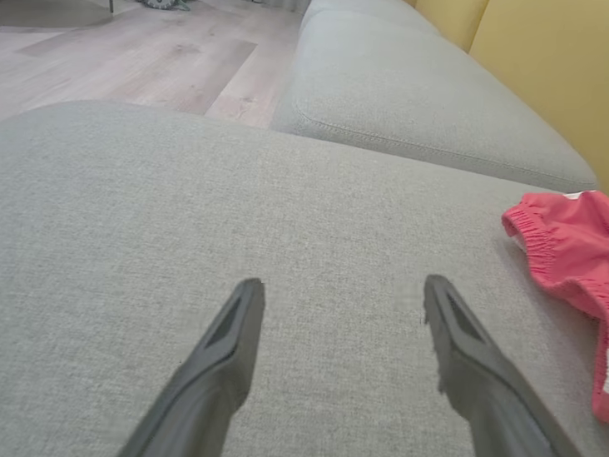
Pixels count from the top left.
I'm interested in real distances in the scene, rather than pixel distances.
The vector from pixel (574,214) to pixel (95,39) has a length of 196.7 centimetres.
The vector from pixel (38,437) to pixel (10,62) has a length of 164.9 centimetres.
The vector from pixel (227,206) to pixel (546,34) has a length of 107.3 centimetres.
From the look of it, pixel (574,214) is 35.4 centimetres from the camera.
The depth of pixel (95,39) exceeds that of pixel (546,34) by 79.0 centimetres.
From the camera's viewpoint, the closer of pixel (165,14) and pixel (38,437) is pixel (38,437).
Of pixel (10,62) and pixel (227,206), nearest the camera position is pixel (227,206).
